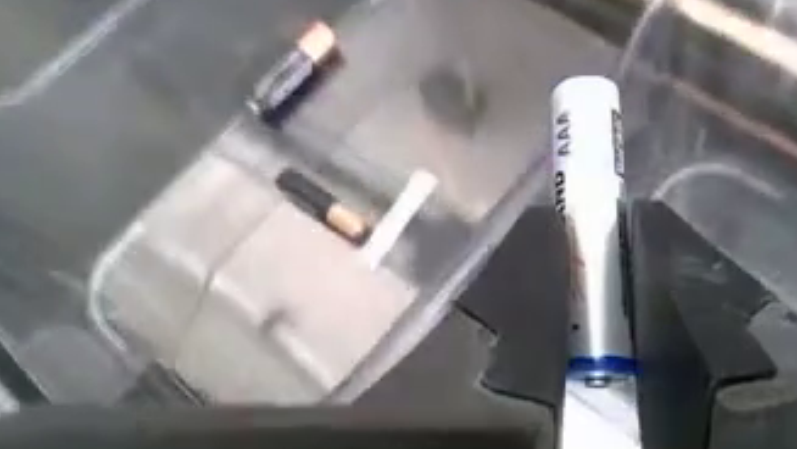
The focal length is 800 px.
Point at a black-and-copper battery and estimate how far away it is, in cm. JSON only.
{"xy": [310, 57], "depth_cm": 36.2}
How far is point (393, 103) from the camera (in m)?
0.364
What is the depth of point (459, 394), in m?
0.060
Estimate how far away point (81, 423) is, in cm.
3.5
